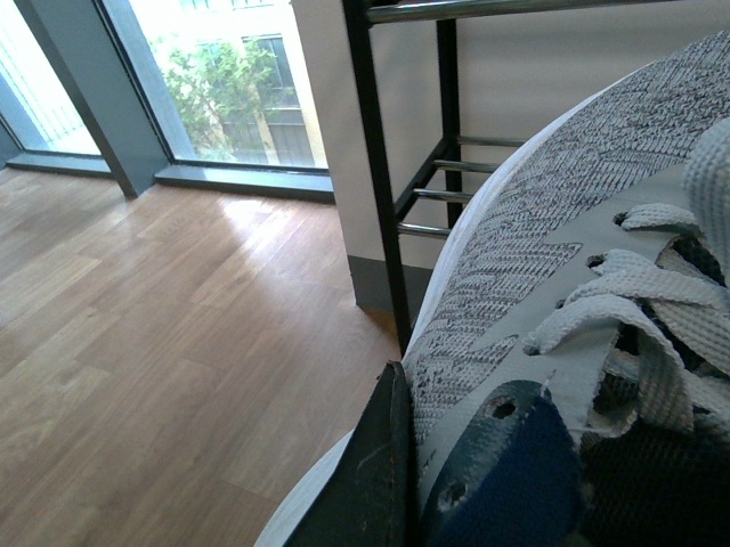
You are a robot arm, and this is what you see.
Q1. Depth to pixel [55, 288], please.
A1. 1180 mm

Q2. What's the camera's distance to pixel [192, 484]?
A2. 667 mm

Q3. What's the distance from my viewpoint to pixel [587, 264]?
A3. 89 mm

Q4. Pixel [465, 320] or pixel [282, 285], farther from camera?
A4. pixel [282, 285]

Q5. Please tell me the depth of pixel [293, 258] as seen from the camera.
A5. 1086 mm

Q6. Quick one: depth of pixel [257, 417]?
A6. 734 mm

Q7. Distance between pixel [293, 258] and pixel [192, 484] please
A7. 555 mm

